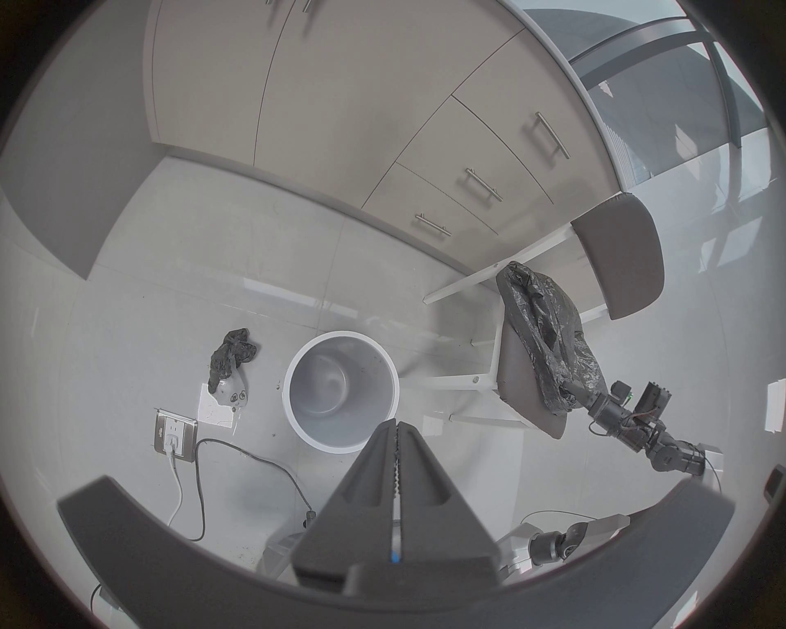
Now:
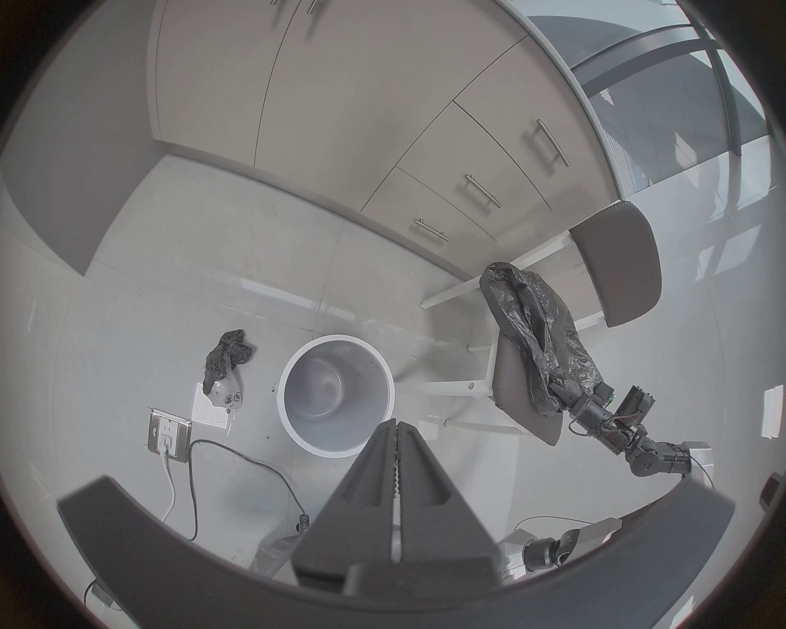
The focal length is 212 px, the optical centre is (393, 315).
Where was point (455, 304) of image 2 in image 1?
[458, 298]
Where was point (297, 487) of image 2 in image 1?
[303, 484]
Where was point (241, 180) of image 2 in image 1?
[241, 180]
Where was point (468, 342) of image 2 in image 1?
[471, 337]
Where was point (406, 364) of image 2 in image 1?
[410, 359]
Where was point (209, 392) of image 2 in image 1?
[214, 391]
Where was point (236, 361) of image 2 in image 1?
[241, 359]
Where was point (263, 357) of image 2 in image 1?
[267, 355]
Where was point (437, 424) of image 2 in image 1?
[441, 419]
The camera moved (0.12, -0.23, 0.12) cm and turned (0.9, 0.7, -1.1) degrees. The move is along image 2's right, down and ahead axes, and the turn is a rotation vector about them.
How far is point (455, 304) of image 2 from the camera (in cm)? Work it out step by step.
Same point in image 1: (458, 298)
Lens distortion: small
Without the rotation = (458, 298) rotated by (-0.9, -0.7, 1.1) degrees = (455, 303)
Parallax in y = 303 - 304 = -1 px, too small to triangulate
Depth by eye ~ 100.9 cm
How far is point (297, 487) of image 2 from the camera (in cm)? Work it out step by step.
Same point in image 1: (303, 484)
Lens distortion: too large to triangulate
Depth by eye ~ 45.6 cm
